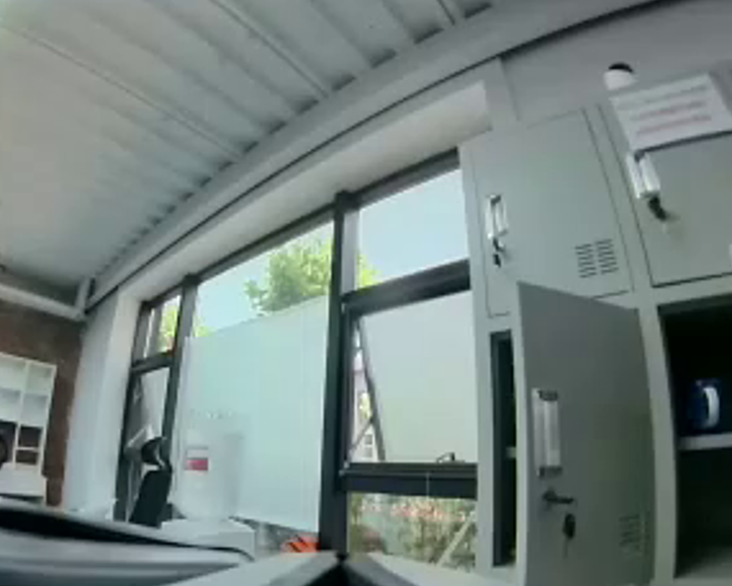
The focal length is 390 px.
1. How far back from the point at (x=276, y=132) is the point at (x=98, y=489) along the optical axis? I need it in m. Number only.
0.64
2. Depth to the point at (x=479, y=345), please. I need it in m. Number only.
0.72
3. The point at (x=461, y=217): more than 3 m from the lens or not?
No
